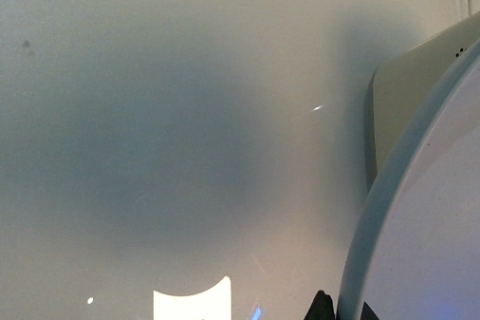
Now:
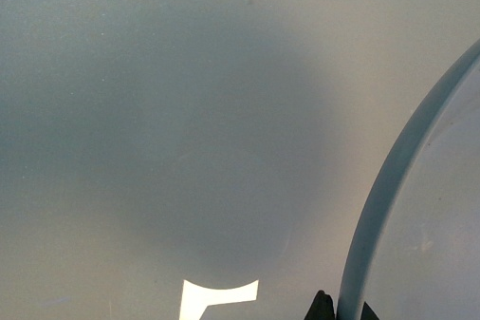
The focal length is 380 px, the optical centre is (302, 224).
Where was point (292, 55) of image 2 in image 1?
[67, 94]
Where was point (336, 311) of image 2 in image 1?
on the gripper
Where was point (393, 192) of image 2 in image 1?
moved
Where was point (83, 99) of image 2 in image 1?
out of view
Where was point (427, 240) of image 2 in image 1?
moved
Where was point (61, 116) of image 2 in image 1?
out of view
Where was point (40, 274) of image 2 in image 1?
out of view
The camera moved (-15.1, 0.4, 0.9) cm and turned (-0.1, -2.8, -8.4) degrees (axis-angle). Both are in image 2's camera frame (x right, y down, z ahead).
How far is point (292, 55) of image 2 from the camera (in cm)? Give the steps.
Same point in image 1: (67, 94)
Lens distortion: small
With the camera's turn undone = (67, 94) rotated by (0.1, 2.8, 8.4) degrees = (112, 66)
Disparity in x = 112 - 292 = -180 px
Pixels from centre = 112 - 302 = -190 px
Depth = (focal length * move right - pixels from centre * move ahead) / disparity = (380 * (-15.1) - (-190) * 0.9) / (-180) = (-5738 - (-171)) / (-180) = -5567 / (-180) = 30.9 cm
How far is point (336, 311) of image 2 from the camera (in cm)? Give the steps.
Same point in image 1: it moves with the camera, so can't triangulate
Depth ≈ 9.1 cm
